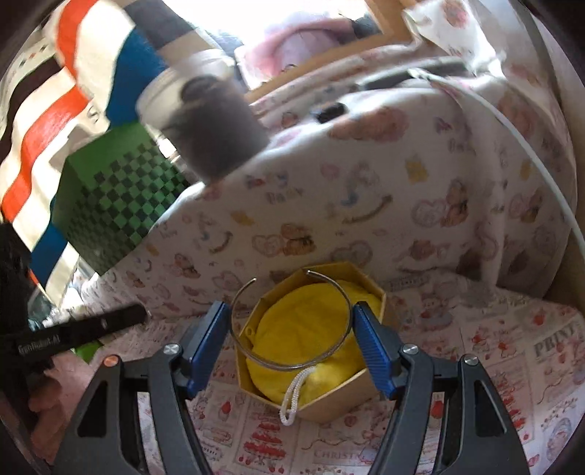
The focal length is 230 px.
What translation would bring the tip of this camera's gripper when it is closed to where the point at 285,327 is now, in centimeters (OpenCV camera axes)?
(-0.5, 3.3, 5.4)

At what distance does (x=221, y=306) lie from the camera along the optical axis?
107 millimetres

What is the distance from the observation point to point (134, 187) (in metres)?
0.202

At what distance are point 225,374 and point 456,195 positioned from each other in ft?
0.852

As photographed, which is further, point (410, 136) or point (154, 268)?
point (154, 268)

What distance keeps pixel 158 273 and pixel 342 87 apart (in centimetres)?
30.3

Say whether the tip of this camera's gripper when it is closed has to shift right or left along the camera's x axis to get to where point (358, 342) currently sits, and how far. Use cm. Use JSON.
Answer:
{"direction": "right", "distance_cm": 3.3}

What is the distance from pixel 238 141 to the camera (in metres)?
0.161

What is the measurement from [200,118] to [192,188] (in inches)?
3.54

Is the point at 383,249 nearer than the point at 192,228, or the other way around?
the point at 383,249

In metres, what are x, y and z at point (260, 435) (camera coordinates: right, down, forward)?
(-0.024, 0.149, 0.129)

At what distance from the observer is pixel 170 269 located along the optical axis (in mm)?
240

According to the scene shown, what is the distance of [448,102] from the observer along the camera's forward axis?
8.7 centimetres

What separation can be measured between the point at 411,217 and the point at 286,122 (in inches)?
6.20

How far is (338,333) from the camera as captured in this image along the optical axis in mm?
157

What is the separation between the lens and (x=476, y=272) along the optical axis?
148 mm

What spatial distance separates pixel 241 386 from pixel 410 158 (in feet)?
0.616

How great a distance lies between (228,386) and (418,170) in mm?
241

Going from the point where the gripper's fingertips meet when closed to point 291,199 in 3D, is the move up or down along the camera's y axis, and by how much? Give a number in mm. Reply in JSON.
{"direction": "up", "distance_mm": 68}

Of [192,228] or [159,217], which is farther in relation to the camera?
[159,217]

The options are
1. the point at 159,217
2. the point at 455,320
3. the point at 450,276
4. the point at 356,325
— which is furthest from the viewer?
the point at 159,217

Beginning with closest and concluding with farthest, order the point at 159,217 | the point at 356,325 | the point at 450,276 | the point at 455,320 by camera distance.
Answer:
the point at 356,325 < the point at 455,320 < the point at 450,276 < the point at 159,217

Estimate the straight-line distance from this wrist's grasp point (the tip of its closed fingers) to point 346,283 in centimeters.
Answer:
6.8

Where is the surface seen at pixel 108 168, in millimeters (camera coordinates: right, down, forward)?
(-197, -84, 172)

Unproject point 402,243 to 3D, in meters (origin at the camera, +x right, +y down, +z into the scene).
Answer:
(0.089, -0.002, 0.163)

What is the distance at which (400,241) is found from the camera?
16.2 cm

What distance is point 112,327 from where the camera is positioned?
0.395ft
